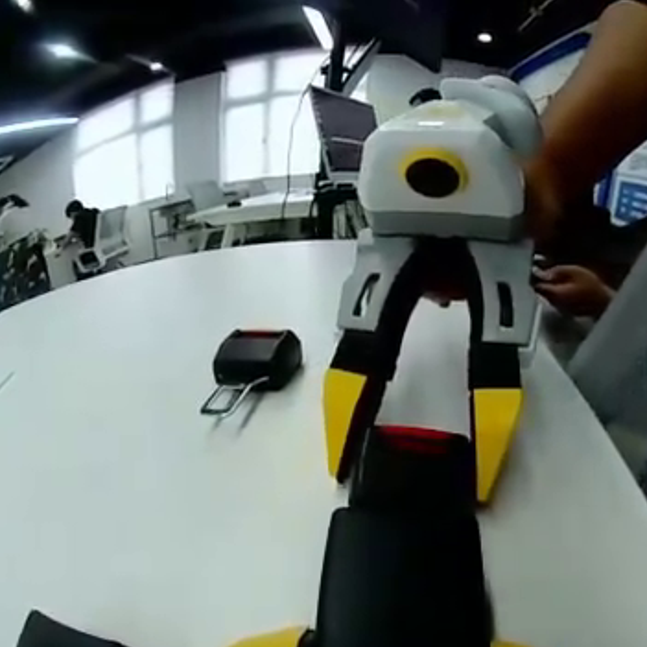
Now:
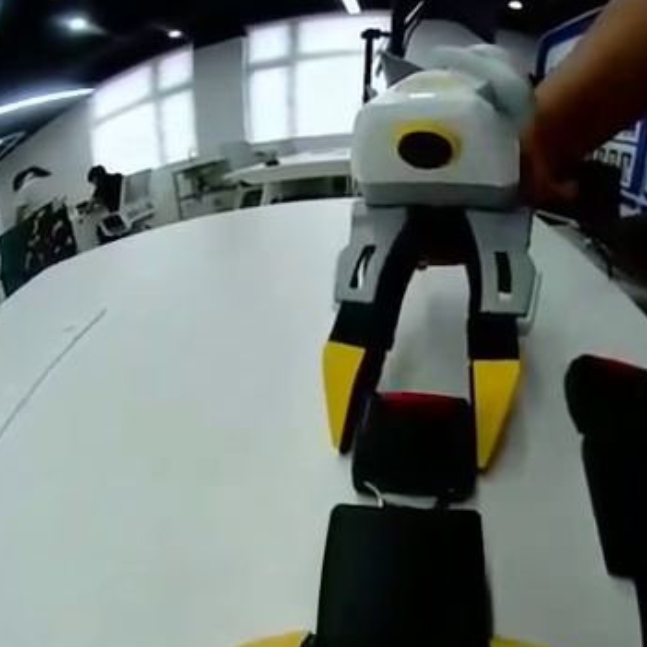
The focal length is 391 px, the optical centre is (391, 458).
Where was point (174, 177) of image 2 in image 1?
[150, 214]
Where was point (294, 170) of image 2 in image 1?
[256, 211]
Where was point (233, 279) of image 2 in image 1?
[117, 336]
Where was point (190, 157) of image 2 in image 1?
[167, 194]
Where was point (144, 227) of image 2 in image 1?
[118, 265]
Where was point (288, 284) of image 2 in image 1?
[154, 342]
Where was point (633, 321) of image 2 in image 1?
hidden
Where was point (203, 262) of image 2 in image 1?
[106, 316]
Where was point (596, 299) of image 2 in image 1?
hidden
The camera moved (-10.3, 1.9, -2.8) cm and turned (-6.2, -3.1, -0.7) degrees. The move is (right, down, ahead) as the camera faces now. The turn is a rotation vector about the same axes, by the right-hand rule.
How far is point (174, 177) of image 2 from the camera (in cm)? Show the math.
Same point in image 1: (150, 214)
Lens distortion: too large to triangulate
Depth by eye ≈ 292.4 cm
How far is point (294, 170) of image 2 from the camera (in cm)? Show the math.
Same point in image 1: (256, 211)
Lens distortion: too large to triangulate
Depth by eye ≈ 139.4 cm
